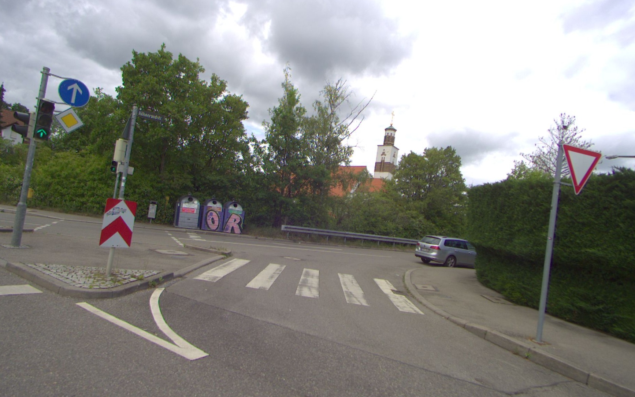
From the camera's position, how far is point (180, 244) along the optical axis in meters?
13.0

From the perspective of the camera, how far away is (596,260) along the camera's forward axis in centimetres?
692

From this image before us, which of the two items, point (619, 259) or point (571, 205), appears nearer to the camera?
point (619, 259)

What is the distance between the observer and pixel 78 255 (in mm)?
7604

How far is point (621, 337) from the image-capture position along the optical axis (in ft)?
22.1

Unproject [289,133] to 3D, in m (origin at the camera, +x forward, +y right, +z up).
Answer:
(20.83, -1.64, 3.59)

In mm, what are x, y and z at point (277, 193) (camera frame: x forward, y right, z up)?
(21202, -2377, 274)

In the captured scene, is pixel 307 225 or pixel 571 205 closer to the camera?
pixel 571 205

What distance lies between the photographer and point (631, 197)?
647 cm

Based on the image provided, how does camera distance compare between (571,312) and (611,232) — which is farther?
(571,312)

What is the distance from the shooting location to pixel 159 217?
61.9 ft

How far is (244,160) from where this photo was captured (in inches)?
926

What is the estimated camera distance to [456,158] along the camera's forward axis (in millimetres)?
28910

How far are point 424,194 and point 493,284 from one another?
1629 cm

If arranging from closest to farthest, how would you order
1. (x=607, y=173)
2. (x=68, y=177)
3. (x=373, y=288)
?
(x=607, y=173) < (x=373, y=288) < (x=68, y=177)

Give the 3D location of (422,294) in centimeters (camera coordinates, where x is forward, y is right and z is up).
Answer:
(913, 265, -235)

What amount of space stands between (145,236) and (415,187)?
69.8 ft

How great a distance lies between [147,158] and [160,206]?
259 centimetres

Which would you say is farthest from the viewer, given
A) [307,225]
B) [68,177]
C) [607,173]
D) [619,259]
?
[307,225]

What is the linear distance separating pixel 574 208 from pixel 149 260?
30.0 ft

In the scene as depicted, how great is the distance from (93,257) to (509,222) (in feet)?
32.4

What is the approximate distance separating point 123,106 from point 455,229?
23.6 meters

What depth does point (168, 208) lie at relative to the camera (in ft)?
62.6
